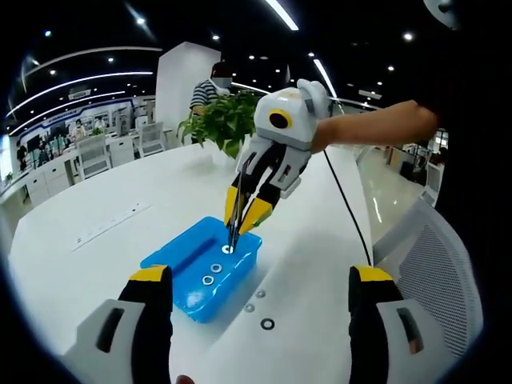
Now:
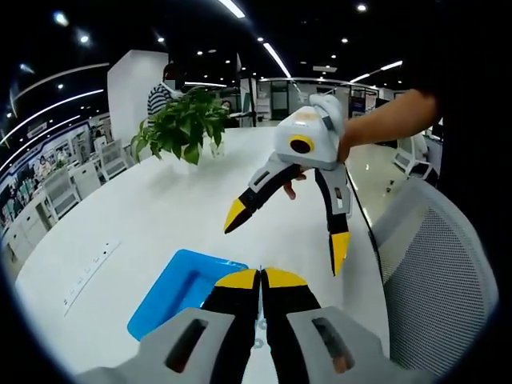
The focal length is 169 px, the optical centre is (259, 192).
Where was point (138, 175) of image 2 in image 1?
[175, 157]
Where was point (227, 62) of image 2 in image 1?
[277, 71]
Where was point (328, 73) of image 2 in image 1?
[373, 99]
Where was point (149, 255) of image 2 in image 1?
[175, 220]
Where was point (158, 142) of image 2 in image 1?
[205, 131]
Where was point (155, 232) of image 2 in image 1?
[186, 204]
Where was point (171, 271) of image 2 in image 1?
[195, 231]
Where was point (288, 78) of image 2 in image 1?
[334, 97]
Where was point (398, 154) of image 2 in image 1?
[425, 191]
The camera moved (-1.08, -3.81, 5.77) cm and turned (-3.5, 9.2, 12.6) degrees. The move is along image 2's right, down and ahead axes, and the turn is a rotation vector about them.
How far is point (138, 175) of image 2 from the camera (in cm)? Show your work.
In image 1: (175, 157)
Lens distortion: too large to triangulate
Depth by eye ≈ 70.8 cm
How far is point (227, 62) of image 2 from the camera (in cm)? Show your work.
In image 1: (277, 71)
Lens distortion: too large to triangulate
Depth by eye ≈ 372.7 cm
